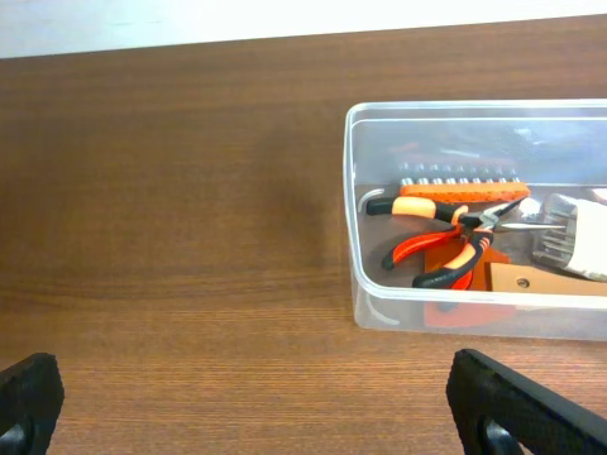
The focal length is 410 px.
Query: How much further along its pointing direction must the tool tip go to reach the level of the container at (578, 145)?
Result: Something like 300 millimeters.
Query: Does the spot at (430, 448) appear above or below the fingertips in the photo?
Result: In the photo, the spot at (430, 448) is below the fingertips.
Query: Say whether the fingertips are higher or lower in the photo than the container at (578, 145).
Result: The fingertips are lower in the photo.
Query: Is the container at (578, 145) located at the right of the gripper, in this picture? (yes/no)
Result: yes
